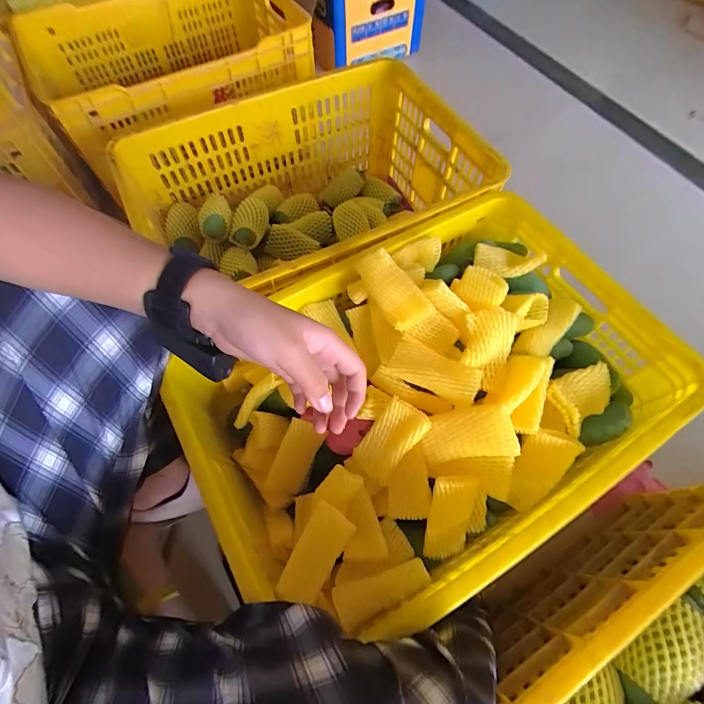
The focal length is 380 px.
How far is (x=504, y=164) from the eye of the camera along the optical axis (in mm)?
636

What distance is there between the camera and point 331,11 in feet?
3.636

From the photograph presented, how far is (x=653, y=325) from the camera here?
49.6cm

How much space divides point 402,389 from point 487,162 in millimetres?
443

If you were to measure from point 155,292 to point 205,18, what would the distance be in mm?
1163

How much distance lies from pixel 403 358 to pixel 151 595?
0.435m

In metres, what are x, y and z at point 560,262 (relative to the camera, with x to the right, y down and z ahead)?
(0.319, -0.137, 0.573)

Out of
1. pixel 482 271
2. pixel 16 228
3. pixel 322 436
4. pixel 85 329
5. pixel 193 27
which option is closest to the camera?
pixel 16 228

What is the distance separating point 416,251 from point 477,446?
296 mm

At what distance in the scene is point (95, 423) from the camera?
1.164 ft

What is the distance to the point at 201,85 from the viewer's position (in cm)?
81.5

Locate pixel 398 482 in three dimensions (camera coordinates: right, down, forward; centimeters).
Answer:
(6.0, 16.8, 48.4)

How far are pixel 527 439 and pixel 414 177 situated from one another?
0.651m

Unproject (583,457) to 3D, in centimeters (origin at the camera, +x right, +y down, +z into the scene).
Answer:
(32.5, 14.8, 52.8)

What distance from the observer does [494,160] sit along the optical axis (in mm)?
644

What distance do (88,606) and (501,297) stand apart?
531mm

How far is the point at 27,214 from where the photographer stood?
262 mm

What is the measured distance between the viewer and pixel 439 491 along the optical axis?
1.427 feet

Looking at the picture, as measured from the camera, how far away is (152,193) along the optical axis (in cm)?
75.7

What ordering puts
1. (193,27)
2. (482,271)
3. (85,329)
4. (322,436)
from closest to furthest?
(85,329) < (482,271) < (322,436) < (193,27)

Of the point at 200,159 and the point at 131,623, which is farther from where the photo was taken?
the point at 200,159

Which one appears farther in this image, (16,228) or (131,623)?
(131,623)
